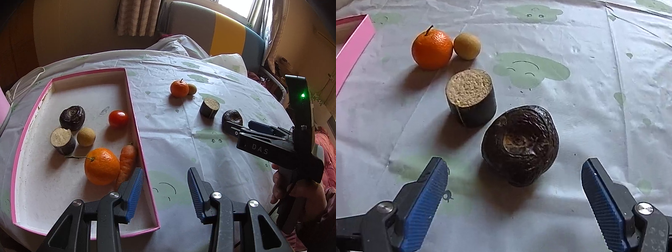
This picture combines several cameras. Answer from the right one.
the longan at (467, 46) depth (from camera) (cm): 20.4
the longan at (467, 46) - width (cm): 2.7
